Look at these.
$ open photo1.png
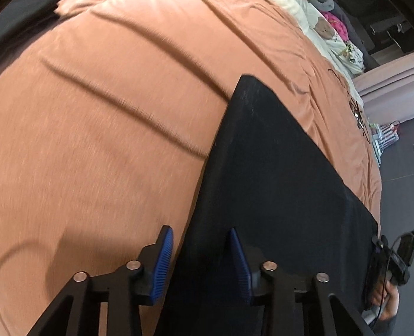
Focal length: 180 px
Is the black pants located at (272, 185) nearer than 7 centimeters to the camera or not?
no

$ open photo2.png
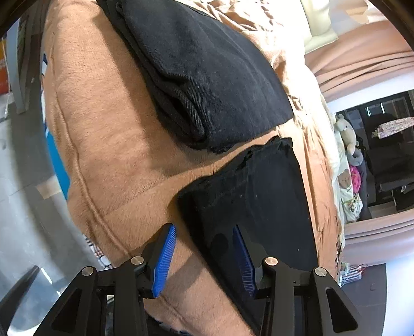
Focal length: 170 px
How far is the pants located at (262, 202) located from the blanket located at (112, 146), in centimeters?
16.2 centimeters

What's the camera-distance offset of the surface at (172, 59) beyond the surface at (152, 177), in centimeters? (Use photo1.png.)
4.5 centimeters

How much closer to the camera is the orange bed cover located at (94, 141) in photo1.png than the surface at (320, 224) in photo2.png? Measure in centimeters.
35.9 centimeters

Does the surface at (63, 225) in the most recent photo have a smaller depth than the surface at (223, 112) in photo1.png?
no

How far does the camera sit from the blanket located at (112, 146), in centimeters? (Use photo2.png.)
10.2 centimeters

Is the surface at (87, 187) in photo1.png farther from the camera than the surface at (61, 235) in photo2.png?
no

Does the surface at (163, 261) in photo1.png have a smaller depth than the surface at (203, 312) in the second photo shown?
yes

